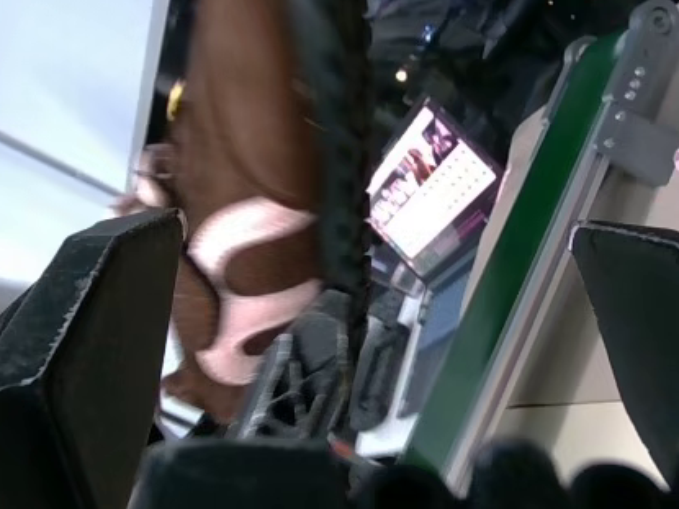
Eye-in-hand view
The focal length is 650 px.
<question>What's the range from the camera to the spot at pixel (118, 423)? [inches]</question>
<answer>2.9 inches</answer>
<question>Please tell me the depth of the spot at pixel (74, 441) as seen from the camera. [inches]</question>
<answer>2.5 inches</answer>
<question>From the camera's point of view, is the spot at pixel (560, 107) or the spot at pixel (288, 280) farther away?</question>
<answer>the spot at pixel (560, 107)</answer>
